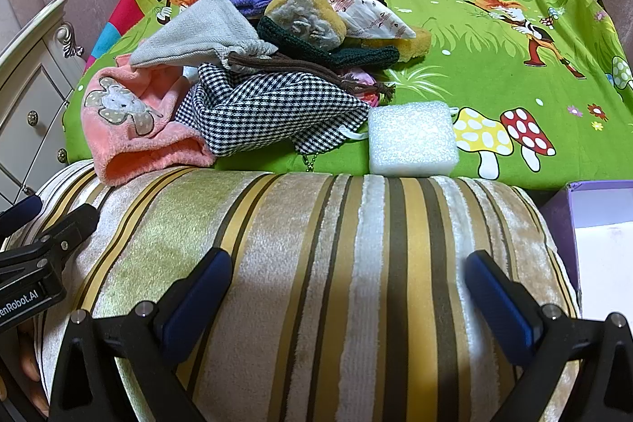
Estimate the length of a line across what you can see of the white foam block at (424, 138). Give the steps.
Physical span ≈ 5.8 cm
Opposite edges: (369, 140), (454, 138)
Apparent span = √((454 − 369)² + (140 − 138)²) = 85 px
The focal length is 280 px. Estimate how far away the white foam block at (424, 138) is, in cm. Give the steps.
Distance from the camera = focal length × physical span / apparent span = 280 × 5.8 / 85 = 19.1 cm
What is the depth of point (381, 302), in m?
0.09
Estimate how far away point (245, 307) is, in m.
0.09
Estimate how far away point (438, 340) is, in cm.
8.2
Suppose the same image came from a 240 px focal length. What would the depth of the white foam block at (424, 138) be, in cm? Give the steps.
Distance from the camera = focal length × physical span / apparent span = 240 × 5.8 / 85 = 16.4 cm
